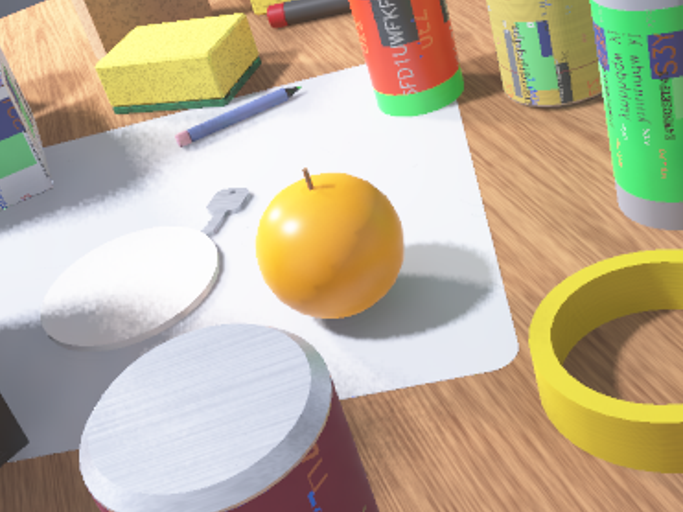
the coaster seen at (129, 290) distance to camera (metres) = 0.512
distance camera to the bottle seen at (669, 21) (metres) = 0.388
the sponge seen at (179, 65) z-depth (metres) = 0.664
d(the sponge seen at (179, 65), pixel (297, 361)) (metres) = 0.457
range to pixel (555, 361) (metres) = 0.365
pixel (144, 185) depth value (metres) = 0.612
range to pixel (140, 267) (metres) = 0.527
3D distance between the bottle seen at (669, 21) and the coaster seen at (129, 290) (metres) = 0.287
